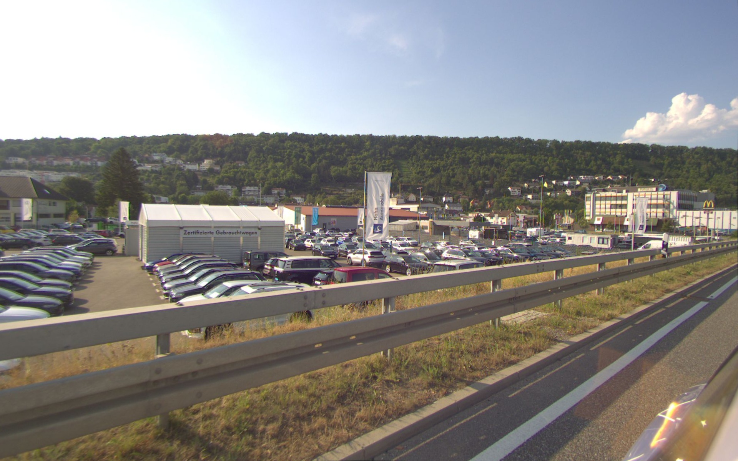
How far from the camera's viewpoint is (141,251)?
36952 millimetres

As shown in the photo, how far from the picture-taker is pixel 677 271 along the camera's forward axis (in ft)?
37.1

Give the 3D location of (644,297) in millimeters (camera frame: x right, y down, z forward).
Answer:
(5365, 1306, 7301)

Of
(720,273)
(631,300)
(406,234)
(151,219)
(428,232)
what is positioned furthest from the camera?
(406,234)

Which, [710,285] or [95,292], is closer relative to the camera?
[710,285]

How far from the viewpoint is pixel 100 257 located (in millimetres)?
38944

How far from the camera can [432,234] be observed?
79817mm

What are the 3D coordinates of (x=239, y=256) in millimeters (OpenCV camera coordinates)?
(-11353, 2704, 34701)

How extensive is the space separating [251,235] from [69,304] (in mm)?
18913

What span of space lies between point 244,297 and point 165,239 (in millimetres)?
22197

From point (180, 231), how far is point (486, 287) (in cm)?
3014

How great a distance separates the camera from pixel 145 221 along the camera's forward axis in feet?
100

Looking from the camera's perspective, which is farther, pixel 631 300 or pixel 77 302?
pixel 77 302

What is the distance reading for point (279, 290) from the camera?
532 inches

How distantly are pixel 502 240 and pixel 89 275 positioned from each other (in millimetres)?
53250

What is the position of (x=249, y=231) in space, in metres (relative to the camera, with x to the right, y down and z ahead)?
(-10.55, 0.50, 35.12)

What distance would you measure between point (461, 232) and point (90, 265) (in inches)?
2493

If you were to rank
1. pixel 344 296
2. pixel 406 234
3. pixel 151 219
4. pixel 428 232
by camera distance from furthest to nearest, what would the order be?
pixel 406 234 → pixel 428 232 → pixel 151 219 → pixel 344 296

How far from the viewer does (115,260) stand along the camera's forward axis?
122 feet

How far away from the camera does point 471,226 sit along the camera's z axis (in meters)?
72.2

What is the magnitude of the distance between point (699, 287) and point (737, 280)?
278 cm

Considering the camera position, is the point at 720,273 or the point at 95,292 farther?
the point at 95,292

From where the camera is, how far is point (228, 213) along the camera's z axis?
3611 centimetres
